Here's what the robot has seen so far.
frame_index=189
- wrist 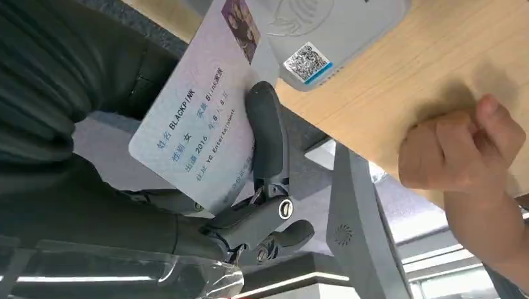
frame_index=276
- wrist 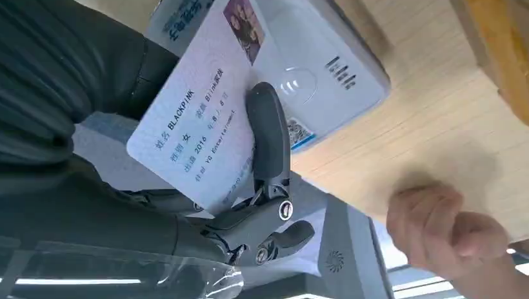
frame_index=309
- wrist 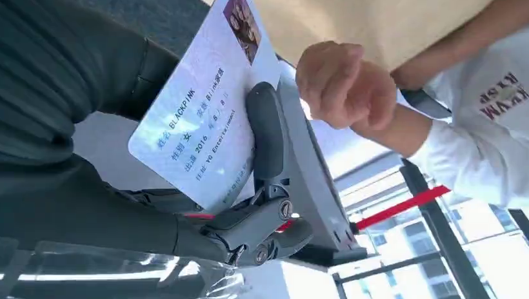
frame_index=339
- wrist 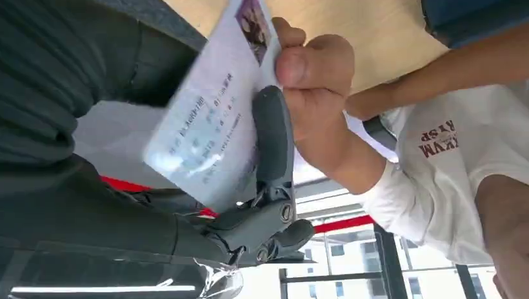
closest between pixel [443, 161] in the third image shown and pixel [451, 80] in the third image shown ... Pixel [443, 161] in the third image shown.
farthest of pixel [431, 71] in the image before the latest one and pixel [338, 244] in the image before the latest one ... Pixel [338, 244] in the image before the latest one.
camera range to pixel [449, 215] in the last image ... 566 millimeters.
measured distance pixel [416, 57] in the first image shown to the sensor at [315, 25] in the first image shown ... 105 millimeters.
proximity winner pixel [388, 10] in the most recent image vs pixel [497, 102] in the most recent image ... Pixel [388, 10] in the most recent image.
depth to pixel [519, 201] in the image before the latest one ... 517 millimeters.
